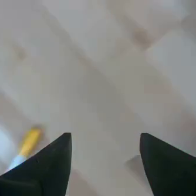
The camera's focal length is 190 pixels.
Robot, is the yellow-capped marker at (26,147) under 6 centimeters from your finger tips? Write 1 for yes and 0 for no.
0

